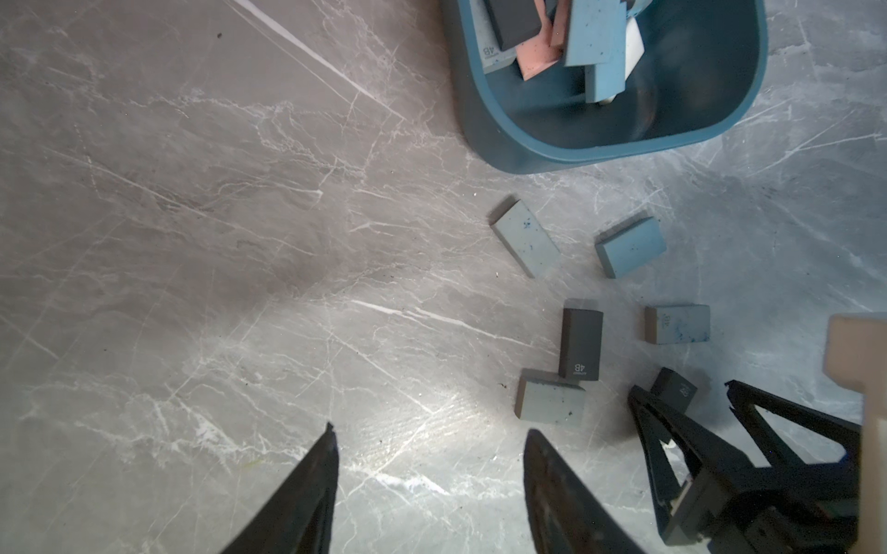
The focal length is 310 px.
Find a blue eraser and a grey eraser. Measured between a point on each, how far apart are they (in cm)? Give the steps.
Blue eraser: at (635, 245), depth ≈ 21.6 cm
Grey eraser: at (676, 324), depth ≈ 22.1 cm
Offset across the image ≈ 6.1 cm
Depth offset = 22.1 − 21.6 = 0.5 cm
Straight-line distance = √(offset across the image² + depth offset²) = √(6.1² + 0.5²) = 6.1 cm
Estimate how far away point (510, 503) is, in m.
0.214
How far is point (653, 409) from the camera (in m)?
0.205
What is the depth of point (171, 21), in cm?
18.1
